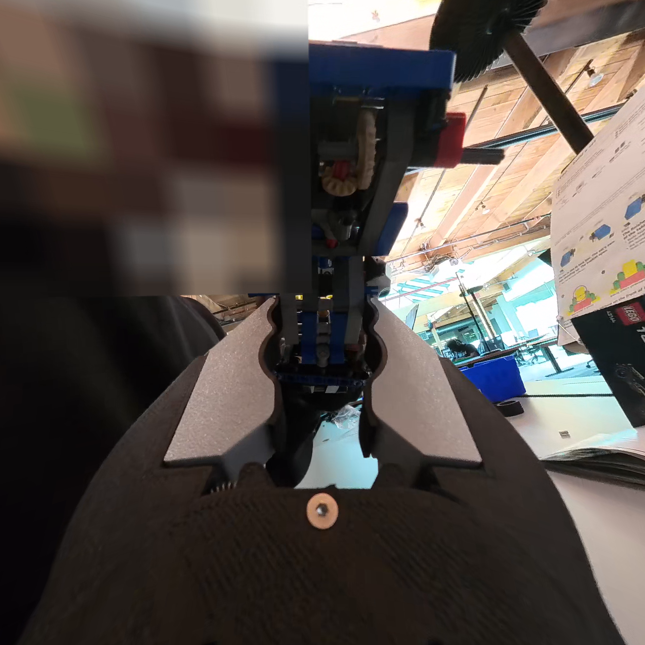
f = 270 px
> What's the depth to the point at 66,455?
0.175m
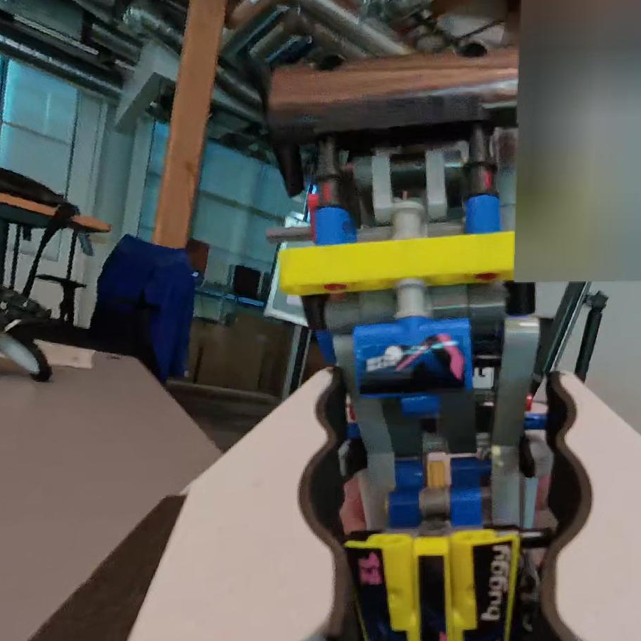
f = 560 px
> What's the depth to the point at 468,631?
0.117m
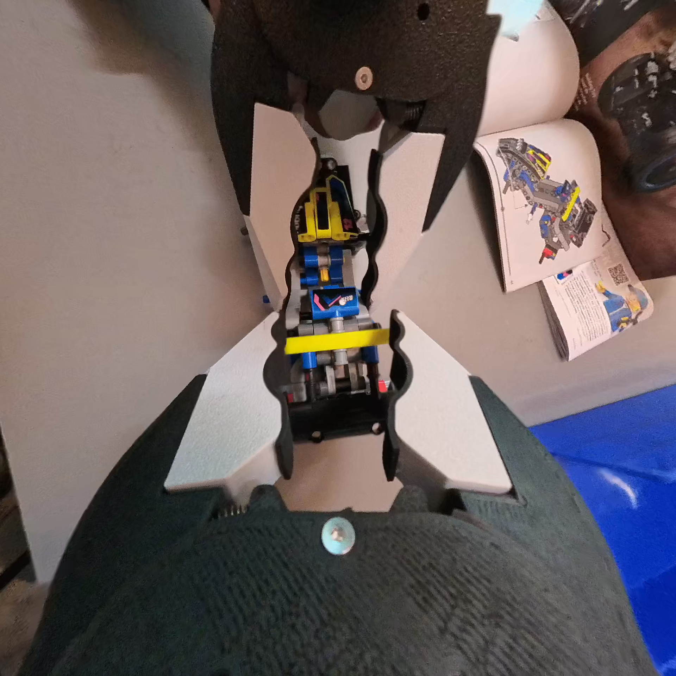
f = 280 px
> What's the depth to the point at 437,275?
0.229m
